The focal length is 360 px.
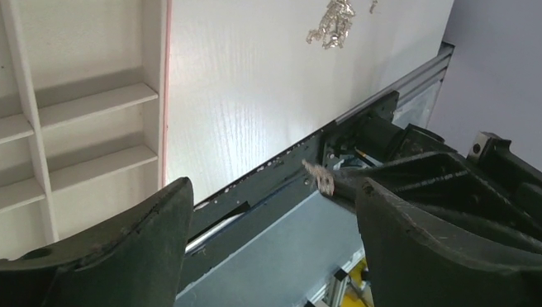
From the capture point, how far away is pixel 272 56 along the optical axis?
1.177ft

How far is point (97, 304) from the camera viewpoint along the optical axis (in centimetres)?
7.2

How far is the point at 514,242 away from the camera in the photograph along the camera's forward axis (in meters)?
0.151

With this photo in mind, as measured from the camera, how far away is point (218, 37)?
0.301 meters

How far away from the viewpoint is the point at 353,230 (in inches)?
32.30

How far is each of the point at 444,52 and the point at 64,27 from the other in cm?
68.2

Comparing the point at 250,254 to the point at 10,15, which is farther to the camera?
the point at 250,254

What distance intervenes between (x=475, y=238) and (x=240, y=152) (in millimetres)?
327

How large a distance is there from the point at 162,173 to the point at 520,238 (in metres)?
0.246

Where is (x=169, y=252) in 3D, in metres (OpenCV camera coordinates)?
(-0.033, 0.032, 0.116)

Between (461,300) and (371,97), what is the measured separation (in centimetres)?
52.6

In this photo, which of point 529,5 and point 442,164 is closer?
point 442,164

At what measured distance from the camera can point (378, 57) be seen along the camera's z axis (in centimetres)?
51.4

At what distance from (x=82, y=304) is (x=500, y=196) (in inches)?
7.22

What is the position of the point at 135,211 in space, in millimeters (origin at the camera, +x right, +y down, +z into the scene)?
(-40, 17, 104)

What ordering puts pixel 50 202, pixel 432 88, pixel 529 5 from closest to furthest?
1. pixel 50 202
2. pixel 529 5
3. pixel 432 88

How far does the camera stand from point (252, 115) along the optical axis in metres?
0.382

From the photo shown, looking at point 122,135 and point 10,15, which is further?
point 122,135

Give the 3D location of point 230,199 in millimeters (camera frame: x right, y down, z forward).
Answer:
(-48, 54, 427)

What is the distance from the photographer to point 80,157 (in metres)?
0.263

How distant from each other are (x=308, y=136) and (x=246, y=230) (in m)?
0.153

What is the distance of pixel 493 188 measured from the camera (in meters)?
0.178

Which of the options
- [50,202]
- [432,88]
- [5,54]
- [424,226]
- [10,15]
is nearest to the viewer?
[424,226]
